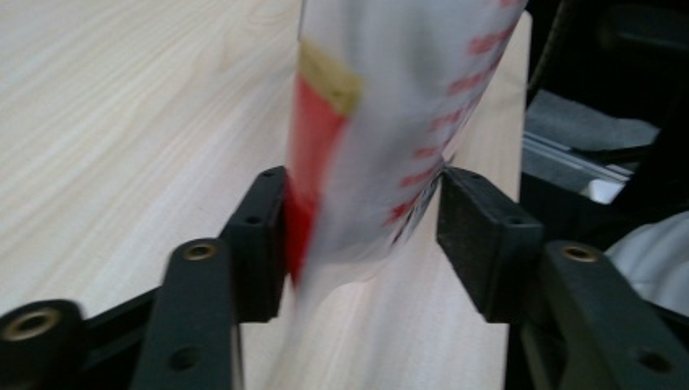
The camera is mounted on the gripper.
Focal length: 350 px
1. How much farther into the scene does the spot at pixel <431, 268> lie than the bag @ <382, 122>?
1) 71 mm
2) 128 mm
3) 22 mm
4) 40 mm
2) 128 mm
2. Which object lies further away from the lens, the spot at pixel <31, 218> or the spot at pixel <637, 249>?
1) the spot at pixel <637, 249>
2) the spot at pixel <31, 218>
1) the spot at pixel <637, 249>
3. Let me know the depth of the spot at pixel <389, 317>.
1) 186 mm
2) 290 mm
1) 186 mm
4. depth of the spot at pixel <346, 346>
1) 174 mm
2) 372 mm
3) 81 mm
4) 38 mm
1) 174 mm
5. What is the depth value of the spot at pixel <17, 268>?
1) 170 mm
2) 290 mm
1) 170 mm
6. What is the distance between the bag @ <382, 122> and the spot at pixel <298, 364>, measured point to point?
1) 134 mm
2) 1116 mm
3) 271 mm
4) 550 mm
1) 134 mm
